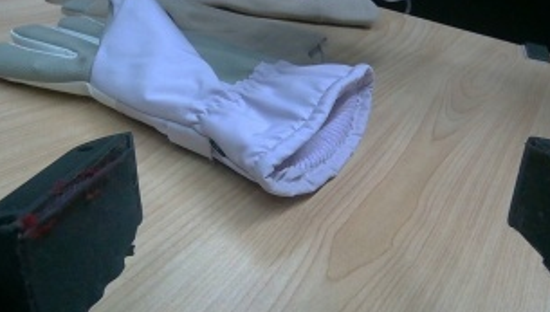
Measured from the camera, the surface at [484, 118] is 264 mm away.
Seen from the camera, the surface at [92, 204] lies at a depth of 72 mm.
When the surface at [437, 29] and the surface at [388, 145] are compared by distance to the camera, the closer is the surface at [388, 145].
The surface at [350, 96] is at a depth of 205 mm.
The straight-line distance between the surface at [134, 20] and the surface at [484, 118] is 238 mm.
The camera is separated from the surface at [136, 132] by 224 mm.
